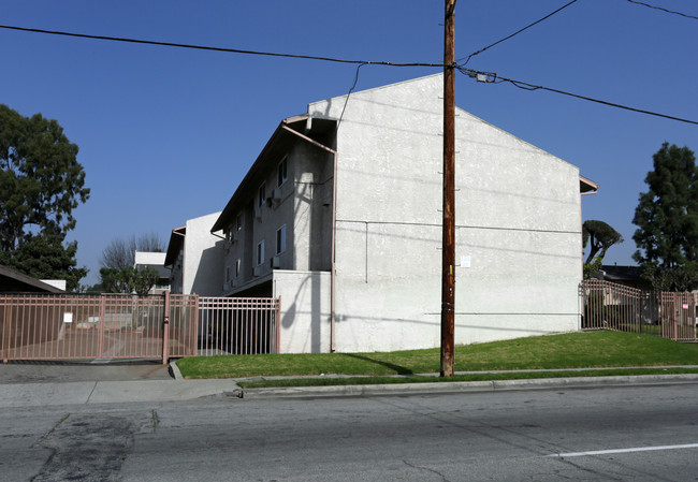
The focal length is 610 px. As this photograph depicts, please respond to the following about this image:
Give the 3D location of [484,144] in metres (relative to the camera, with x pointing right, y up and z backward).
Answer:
(4.81, 3.42, -21.70)

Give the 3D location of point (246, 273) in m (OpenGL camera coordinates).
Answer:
(-5.03, -1.58, -30.09)

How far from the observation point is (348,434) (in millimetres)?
7637

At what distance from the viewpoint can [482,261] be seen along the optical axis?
21.1 meters

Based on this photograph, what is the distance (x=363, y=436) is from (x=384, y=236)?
12.6 metres

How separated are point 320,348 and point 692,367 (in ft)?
33.4

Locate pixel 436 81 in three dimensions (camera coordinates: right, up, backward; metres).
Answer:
(3.02, 5.53, -21.19)

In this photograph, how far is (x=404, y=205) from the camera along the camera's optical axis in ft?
66.4

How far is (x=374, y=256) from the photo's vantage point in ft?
64.4

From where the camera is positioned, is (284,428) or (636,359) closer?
(284,428)

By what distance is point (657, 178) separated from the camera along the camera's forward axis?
134 feet

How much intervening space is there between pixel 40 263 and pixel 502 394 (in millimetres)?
46061

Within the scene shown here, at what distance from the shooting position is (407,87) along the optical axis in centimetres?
2083

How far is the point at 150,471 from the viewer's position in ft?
19.1

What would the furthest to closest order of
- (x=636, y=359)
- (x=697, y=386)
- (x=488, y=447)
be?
1. (x=636, y=359)
2. (x=697, y=386)
3. (x=488, y=447)

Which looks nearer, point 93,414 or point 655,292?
point 93,414

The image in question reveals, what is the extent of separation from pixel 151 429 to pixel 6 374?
8.55 m

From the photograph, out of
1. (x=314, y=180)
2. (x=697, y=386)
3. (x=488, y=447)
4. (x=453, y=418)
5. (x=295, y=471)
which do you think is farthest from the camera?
(x=314, y=180)

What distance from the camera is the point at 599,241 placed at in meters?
49.0

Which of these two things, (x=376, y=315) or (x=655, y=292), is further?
(x=655, y=292)

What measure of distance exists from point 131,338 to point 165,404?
272 inches

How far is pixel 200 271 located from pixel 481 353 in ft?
83.2

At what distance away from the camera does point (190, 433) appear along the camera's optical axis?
7.66 meters
